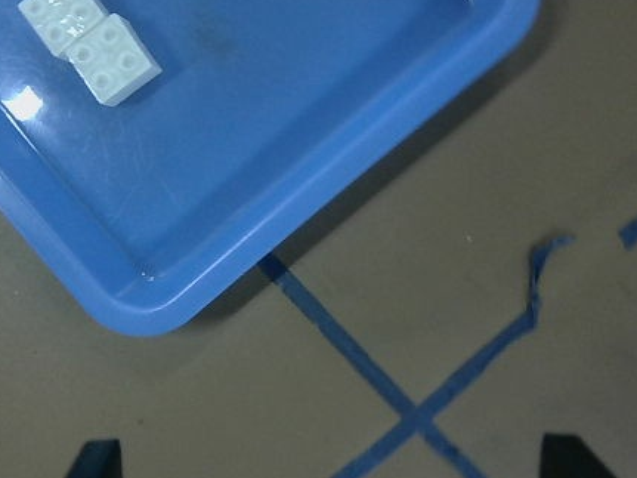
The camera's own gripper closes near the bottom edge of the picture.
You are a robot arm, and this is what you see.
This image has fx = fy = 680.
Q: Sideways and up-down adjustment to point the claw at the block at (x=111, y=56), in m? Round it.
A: Just 0.09 meters to the left and 0.11 meters up.
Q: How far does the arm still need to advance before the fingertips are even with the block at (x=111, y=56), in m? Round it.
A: I'd say 0.18 meters.
